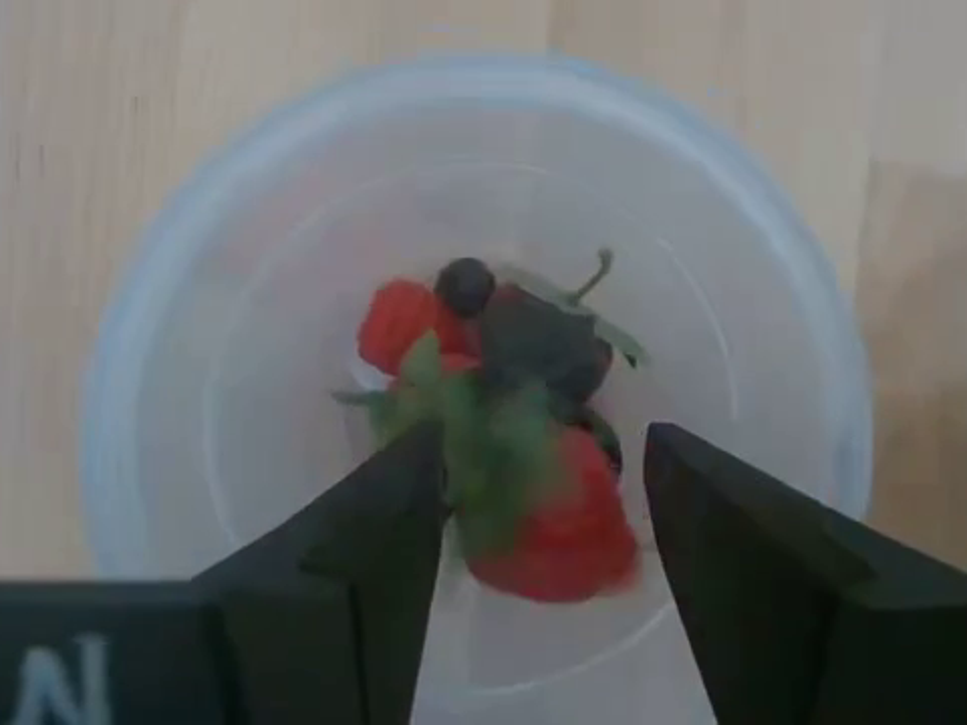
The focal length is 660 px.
Q1. Estimate how far from the lens the strawberry @ (x=569, y=562) is.
A1. About 10.0 cm.

Q2. how far should the hand go to the side and up or down to be in front of the strawberry @ (x=569, y=562)
A2. Right 0.3 cm, then down 0.8 cm.

